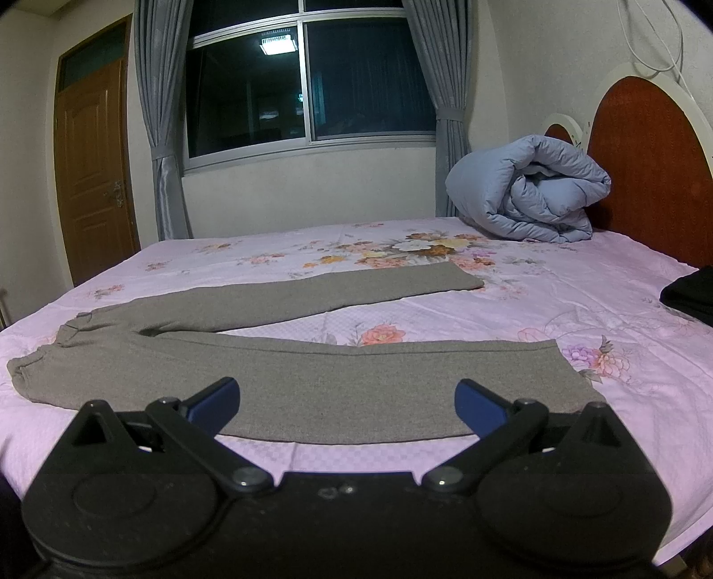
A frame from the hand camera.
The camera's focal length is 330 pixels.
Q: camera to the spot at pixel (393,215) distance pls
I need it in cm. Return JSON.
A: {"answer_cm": 182.3}
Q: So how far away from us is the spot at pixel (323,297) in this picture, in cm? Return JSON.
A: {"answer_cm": 56.3}
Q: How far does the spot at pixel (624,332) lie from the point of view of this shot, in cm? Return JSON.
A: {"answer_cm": 35.9}
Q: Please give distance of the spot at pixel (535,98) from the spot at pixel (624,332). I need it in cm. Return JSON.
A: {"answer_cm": 147.0}
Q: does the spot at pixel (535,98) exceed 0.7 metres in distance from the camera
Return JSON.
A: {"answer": true}
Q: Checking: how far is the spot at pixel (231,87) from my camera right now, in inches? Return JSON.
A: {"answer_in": 63.3}
